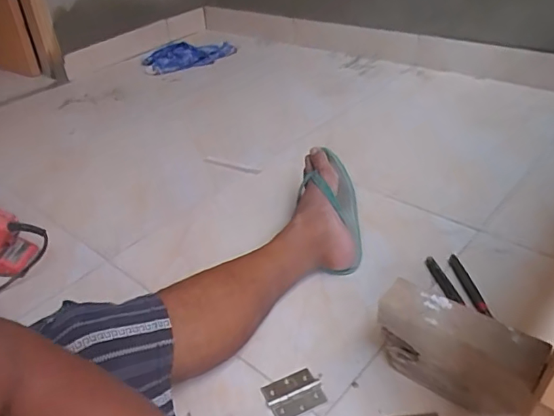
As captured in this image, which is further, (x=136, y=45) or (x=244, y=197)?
(x=136, y=45)

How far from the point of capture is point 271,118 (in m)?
1.38

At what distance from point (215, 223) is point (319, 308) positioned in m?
0.30

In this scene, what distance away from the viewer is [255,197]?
3.526ft

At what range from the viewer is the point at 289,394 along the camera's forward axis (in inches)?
27.74

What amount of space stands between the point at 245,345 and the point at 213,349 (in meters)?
0.09

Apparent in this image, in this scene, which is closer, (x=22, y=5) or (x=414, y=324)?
(x=414, y=324)

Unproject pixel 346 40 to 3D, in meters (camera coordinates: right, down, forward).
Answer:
(0.238, -0.583, 1.754)

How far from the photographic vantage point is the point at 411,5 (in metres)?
1.55

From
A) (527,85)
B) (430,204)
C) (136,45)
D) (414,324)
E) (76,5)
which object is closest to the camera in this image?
(414,324)

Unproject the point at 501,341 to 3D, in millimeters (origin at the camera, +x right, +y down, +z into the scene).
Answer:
(265, 157, 630)

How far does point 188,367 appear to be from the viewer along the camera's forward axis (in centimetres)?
67.9

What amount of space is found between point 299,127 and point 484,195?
485 millimetres

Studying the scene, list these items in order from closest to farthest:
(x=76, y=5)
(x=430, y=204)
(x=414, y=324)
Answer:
(x=414, y=324), (x=430, y=204), (x=76, y=5)

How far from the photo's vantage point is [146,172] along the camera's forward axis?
1.23 meters

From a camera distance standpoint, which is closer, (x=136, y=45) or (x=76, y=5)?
(x=76, y=5)

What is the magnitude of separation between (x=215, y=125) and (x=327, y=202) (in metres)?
0.60

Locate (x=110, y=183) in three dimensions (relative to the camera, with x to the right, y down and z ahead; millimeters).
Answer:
(-413, -61, 1216)

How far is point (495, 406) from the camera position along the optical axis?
654mm

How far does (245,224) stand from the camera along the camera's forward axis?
1024 mm

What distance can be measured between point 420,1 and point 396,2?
7.1 cm

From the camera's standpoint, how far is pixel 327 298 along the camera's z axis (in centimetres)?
84.6

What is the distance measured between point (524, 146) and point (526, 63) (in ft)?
1.46
